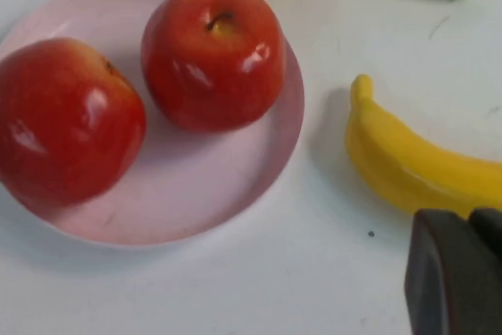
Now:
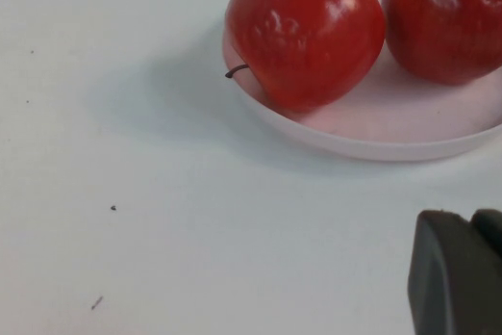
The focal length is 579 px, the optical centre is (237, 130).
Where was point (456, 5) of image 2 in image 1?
[209, 85]
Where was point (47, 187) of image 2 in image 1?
out of view
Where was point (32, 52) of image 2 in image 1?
out of view
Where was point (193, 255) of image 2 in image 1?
out of view
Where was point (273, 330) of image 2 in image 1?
out of view
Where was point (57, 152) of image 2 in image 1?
out of view
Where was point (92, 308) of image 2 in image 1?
out of view
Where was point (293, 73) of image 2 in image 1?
[50, 177]
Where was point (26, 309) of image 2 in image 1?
out of view
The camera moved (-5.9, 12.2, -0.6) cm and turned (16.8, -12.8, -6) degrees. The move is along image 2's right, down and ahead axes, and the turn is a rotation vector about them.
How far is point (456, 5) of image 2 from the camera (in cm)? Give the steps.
Match in image 1: (209, 85)
Lens distortion: small
Corrected for the turn = (209, 85) rotated by (-16.8, 12.8, 6) degrees = (337, 262)
Disparity in y = 262 - 5 = 257 px
Pixels from centre = 262 - 130 = 132 px
Depth = (focal length * move down - pixels from centre * move ahead) / disparity = (579 * 12.2 - 132 * (-0.6)) / 257 = (7063.8 - (-79.2)) / 257 = 7143 / 257 = 27.8 cm
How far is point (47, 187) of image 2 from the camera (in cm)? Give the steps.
Match in image 1: out of view, so can't triangulate
Estimated depth: about 30.1 cm
